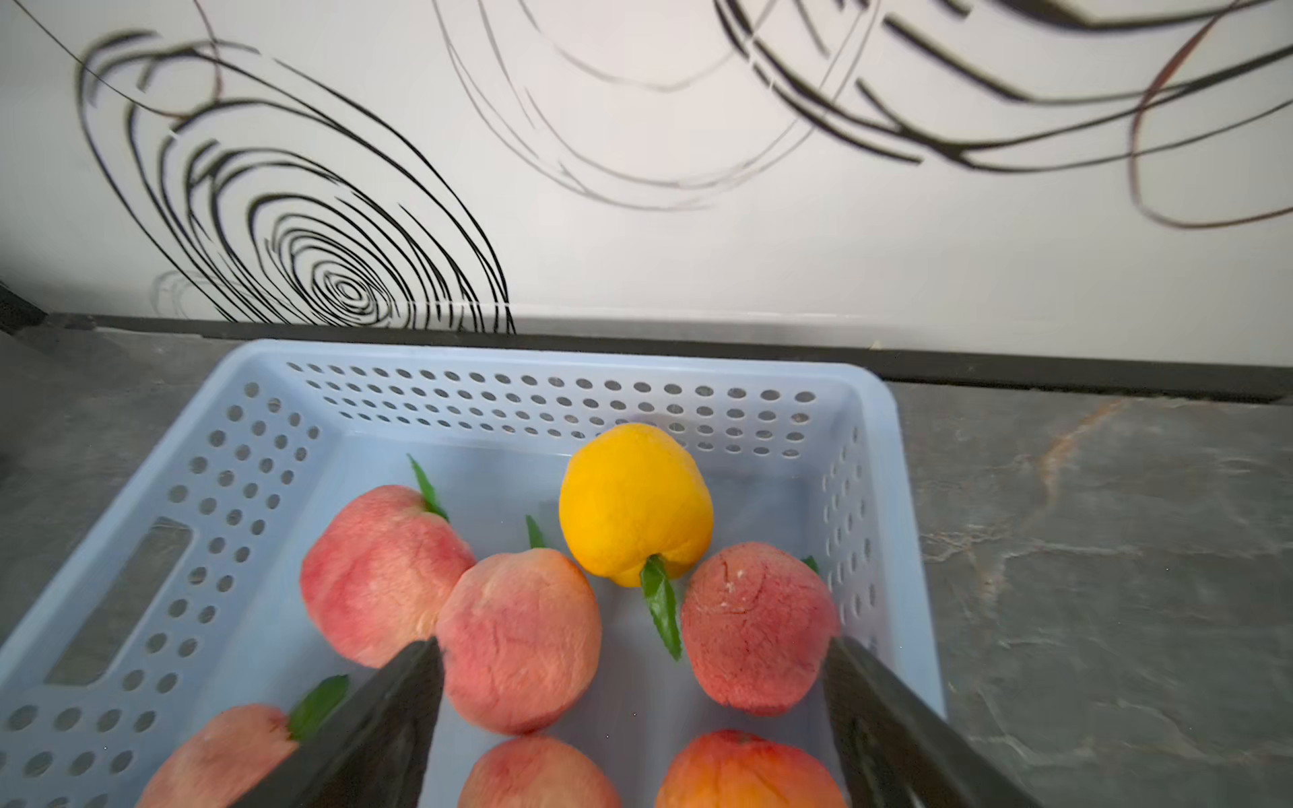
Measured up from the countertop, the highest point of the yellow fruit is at 7.1 cm.
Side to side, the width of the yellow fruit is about 6.4 cm.
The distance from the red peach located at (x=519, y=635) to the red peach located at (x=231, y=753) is 12.5 cm.
